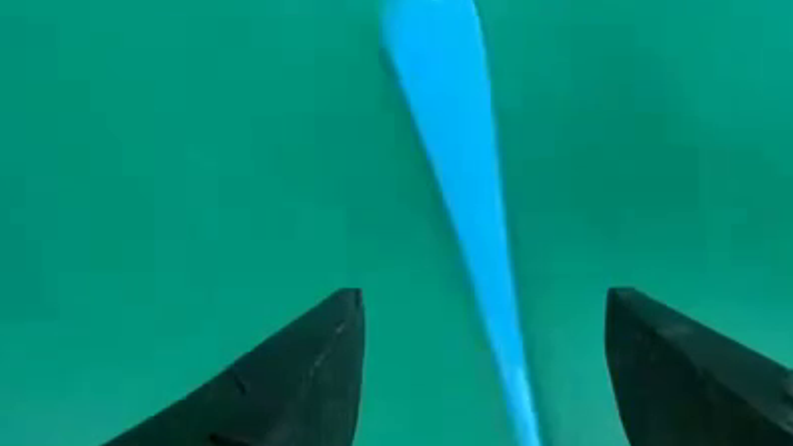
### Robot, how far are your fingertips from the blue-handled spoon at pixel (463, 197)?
Approximately 40 mm

